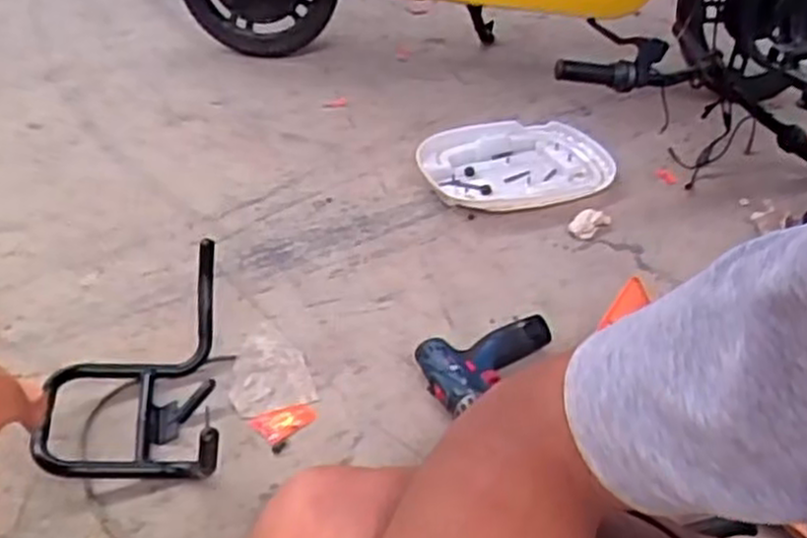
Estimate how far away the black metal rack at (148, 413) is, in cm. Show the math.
Endpoints: (202, 238), (202, 478)
True size ≈ 28.5 cm
Size in pixels = 478 − 238 = 240 px
Focal length ≈ 780 px
Depth = focal length × true size ÷ size in pixels = 780 × 28.5 ÷ 240 = 92.6 cm
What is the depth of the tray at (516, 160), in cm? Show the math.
Endpoints: (422, 175), (609, 152)
True size ≈ 35.3 cm
Size in pixels = √((609 − 422)² + (175 − 152)²) = 188 px
Depth = focal length × true size ÷ size in pixels = 780 × 35.3 ÷ 188 = 146.5 cm
